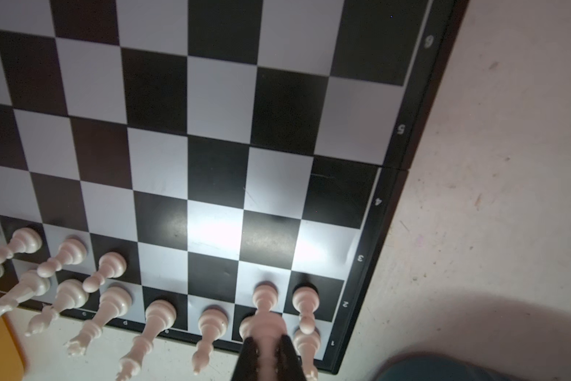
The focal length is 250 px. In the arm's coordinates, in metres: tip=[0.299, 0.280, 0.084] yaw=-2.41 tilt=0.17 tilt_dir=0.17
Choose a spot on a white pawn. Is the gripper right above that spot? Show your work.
White pawn: at (267, 374)
Spot straight below the gripper: (275, 264)
Error right in the image ≈ 0.004 m
Error up in the image ≈ 0.004 m
Image right, in the arm's axes = (cos(yaw), sin(yaw)) = (cos(-2.41), sin(-2.41)) = (-0.744, -0.668)
Image up, in the arm's axes = (-sin(yaw), cos(yaw)) = (0.668, -0.744)
Move = error right × image right + error up × image up = 0.004 × (-0.744, -0.668) + 0.004 × (0.668, -0.744) = (0.000, -0.006) m
Goal = tip + move = (0.299, 0.280) + (0.000, -0.006) = (0.299, 0.274) m
Length of the move = √(0.000² + (-0.006)²) = 0.006 m
Lined up (within 0.02 m)? 0.006 < 0.02, so yes
